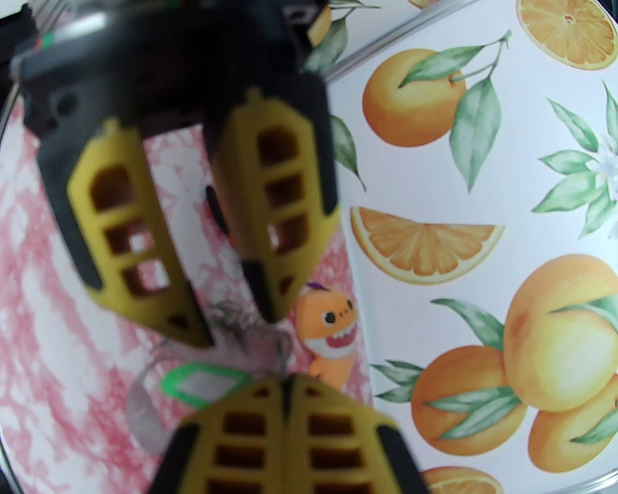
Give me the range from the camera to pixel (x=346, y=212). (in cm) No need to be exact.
78 centimeters

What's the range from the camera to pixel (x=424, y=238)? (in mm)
636 millimeters

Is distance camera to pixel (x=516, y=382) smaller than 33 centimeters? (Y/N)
N

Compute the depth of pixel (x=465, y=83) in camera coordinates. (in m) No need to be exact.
0.58 meters

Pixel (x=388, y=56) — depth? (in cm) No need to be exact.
72 centimeters

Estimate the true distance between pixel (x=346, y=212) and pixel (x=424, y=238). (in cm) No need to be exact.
21 centimeters

